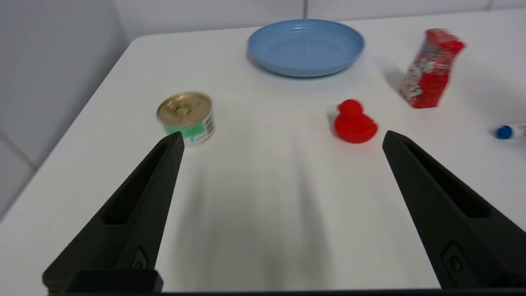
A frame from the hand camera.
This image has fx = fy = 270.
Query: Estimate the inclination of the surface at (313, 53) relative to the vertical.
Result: 89°
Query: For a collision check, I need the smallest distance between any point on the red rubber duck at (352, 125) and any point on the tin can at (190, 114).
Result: 0.14 m
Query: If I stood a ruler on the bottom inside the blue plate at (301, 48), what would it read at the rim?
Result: 0.02 m
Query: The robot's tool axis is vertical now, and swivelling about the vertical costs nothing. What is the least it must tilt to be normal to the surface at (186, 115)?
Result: 1°
